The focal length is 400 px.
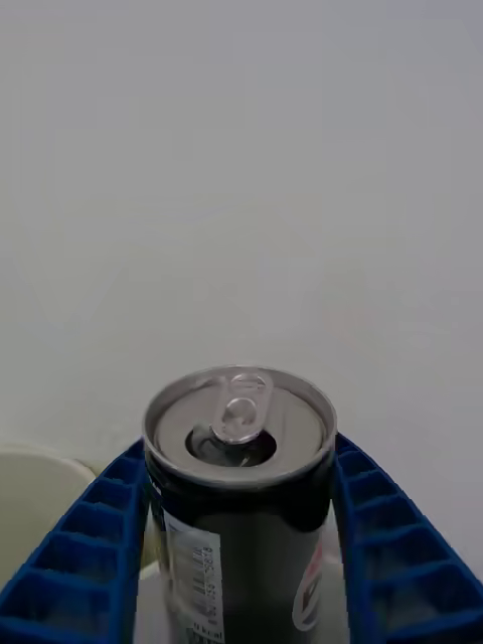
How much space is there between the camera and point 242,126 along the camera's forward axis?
0.662 feet

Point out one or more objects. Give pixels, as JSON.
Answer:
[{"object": "can", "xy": [238, 504]}]

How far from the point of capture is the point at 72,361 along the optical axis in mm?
271

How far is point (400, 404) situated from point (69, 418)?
232 mm

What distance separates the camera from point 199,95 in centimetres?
20.3

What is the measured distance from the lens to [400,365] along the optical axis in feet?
0.694

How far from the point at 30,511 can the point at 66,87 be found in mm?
323

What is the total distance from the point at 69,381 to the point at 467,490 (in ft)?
0.874

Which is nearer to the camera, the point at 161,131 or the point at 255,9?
the point at 255,9

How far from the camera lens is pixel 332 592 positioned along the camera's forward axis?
0.246 m

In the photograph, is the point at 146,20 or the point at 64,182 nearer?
the point at 146,20

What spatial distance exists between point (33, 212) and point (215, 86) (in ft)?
0.436

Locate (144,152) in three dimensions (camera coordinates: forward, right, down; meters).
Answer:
(0.217, -0.051, -0.095)

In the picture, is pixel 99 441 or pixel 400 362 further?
pixel 99 441

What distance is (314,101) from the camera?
0.625 ft

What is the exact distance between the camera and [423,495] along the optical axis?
0.794 feet

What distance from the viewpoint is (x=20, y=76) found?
21.9 centimetres

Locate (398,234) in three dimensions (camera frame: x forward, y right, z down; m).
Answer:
(0.198, 0.081, -0.045)
